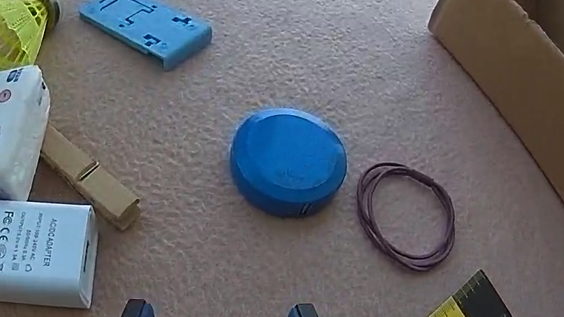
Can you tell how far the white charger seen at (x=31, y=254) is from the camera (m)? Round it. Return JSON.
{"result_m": 0.14}

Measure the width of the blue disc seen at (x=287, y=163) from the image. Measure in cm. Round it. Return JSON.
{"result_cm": 5}

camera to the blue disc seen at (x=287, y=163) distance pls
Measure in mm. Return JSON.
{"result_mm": 174}

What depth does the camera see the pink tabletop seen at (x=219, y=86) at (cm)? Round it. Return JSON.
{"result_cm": 21}

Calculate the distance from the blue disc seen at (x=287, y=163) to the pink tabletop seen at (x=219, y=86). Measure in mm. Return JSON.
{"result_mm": 62}

